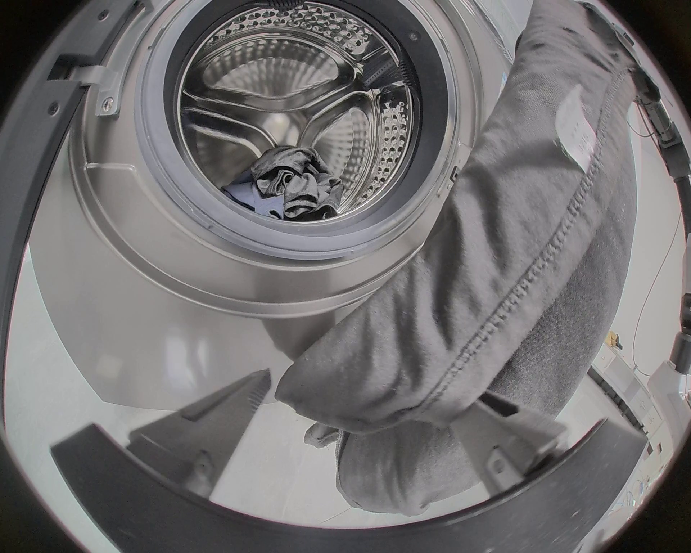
What distance is the spot at pixel <249, 188> from the camera at, in cm?
27.9 cm
I'm wondering how far the spot at pixel <240, 296> is from the spot at pixel <270, 341>. Measure in cm.
7.4 cm
Tell me how far it is between the spot at pixel <224, 176> and the spot at pixel <249, 188>. Measure in cm.
11.1 cm
